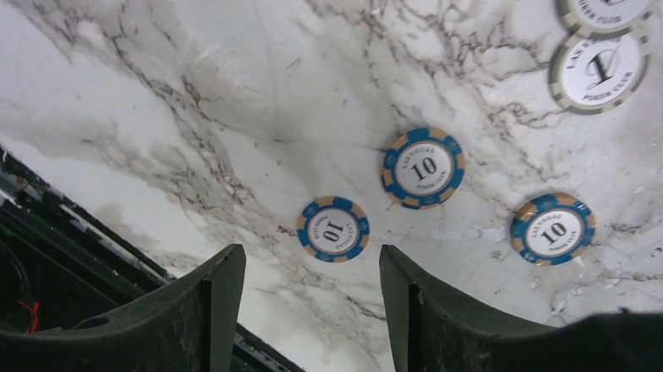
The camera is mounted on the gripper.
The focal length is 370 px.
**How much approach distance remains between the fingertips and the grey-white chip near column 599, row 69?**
0.068 meters

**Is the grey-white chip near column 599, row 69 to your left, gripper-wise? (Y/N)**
N

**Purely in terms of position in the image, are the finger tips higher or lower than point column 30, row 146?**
lower

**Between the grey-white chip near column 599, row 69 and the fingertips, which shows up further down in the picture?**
the fingertips

